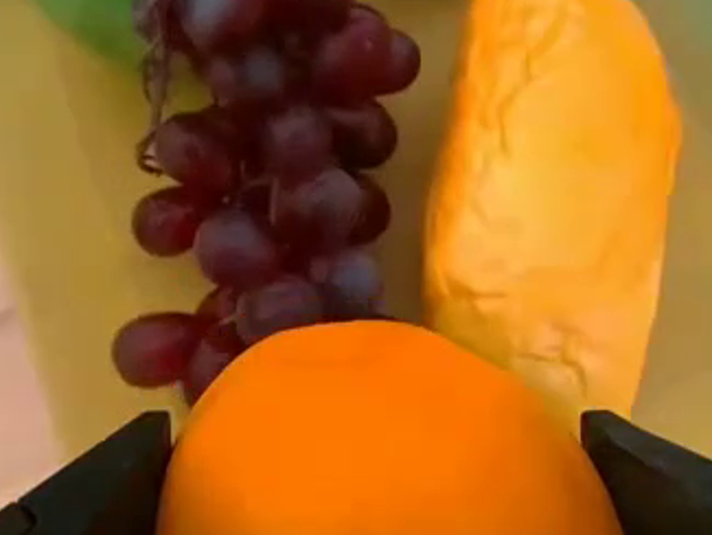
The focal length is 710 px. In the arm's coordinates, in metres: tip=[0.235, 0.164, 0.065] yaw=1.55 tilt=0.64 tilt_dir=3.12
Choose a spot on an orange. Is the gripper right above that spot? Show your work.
Orange: pixel (395, 518)
Going straight down, the gripper lands at: (386, 440)
Offset right in the image ≈ -0.002 m
Offset up in the image ≈ -0.012 m
Image right, in the arm's axes = (cos(yaw), sin(yaw)) = (cos(1.55), sin(1.55)) = (0.021, 1.000)
Image up, in the arm's axes = (-sin(yaw), cos(yaw)) = (-1.000, 0.021)
Move = offset right * image right + offset up * image up = -0.002 * (0.021, 1.000) + (-0.012) * (-1.000, 0.021) = (0.012, -0.002) m
New position = tip + move = (0.235, 0.164) + (0.012, -0.002) = (0.247, 0.162) m
Distance to move = sqrt(0.012^2 + (-0.002)^2) = 0.012 m
Lined up (within 0.02 m)? 0.012 < 0.02, so yes
